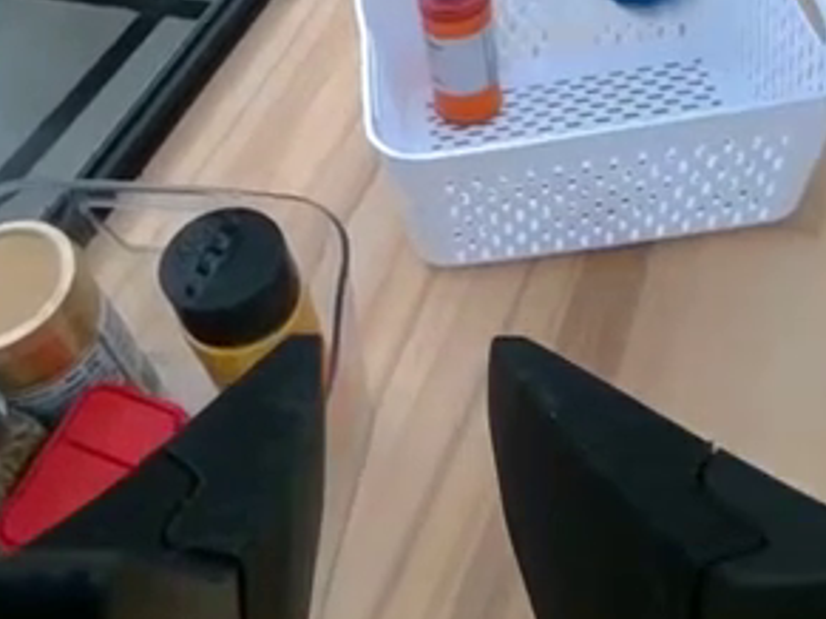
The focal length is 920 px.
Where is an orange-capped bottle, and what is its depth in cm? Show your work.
Position in the image: (461, 12)
Edge pixels: (421, 15), (492, 8)
Apparent span = √((492 − 421)² + (15 − 8)²) = 71 px
Real span ≈ 3.4 cm
Distance = focal length × real span / apparent span = 920 × 3.4 / 71 = 44.1 cm
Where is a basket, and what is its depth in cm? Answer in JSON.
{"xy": [606, 103], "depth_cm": 47.3}
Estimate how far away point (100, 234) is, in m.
0.49
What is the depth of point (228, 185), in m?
0.50
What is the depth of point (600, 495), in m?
0.07
